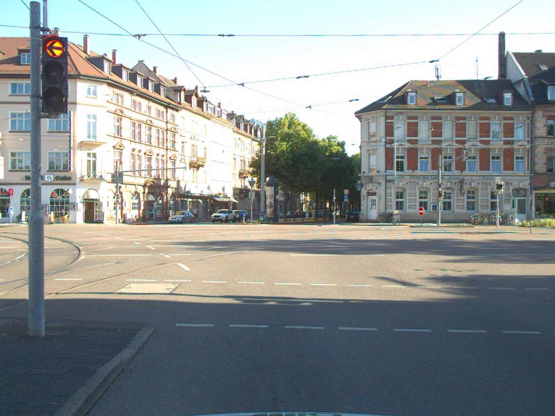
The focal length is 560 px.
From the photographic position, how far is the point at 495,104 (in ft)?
193

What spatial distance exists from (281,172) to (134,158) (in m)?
17.5

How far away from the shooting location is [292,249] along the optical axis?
60.5ft

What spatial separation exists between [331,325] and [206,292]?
2.90 metres

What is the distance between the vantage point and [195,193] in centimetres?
7925

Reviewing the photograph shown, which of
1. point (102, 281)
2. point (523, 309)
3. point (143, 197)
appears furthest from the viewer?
point (143, 197)

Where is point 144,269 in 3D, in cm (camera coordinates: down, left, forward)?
(129, 292, 1225)

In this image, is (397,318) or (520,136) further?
(520,136)

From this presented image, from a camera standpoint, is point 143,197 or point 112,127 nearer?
point 112,127

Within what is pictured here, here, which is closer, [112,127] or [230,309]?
[230,309]

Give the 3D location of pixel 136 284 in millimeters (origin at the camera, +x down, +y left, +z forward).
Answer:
(1336, 2576, 10221)

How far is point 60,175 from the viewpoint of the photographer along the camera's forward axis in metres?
56.7

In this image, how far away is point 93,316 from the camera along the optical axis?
721 centimetres

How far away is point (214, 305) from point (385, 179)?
51.4 m

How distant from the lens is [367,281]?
445 inches

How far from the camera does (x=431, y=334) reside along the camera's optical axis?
686cm

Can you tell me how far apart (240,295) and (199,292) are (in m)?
0.76

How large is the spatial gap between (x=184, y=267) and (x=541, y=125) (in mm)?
55407

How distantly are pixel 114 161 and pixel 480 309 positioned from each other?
56061mm

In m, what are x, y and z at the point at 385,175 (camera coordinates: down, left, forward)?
(-3.17, -11.19, 57.98)

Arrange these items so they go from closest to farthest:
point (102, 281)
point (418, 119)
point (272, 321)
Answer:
point (272, 321), point (102, 281), point (418, 119)

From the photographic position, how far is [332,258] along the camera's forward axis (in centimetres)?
1573

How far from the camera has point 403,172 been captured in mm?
58146
